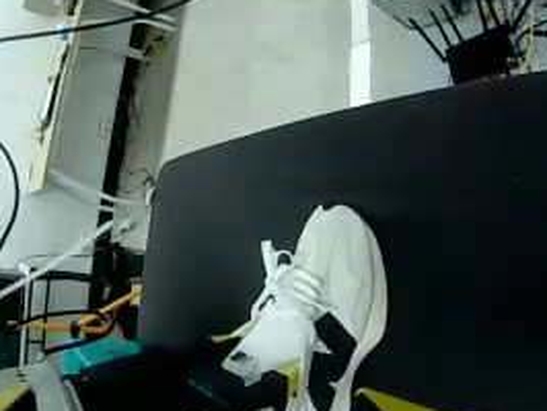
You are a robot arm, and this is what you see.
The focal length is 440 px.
Prompt: Tell me how far into the scene the spot at pixel (54, 44) sits, measured from the camera. I need it in metres.
Response: 3.04 metres

Prompt: What distance is the spot at pixel (169, 87) from the camera at? I need it in metres.
Response: 2.93 metres

Prompt: Give me the depth of the spot at pixel (459, 366). I need it in metres.
Response: 0.35 metres

Prompt: From the spot at pixel (247, 212), how far is the spot at pixel (169, 87)? I need it in metres.
Response: 2.53 metres

Prompt: What depth does the camera see the spot at pixel (247, 212) at? I need it in metres.
Response: 0.65 metres

Prompt: Find the depth of the spot at pixel (140, 40). I need it in metres.
Response: 3.58 metres

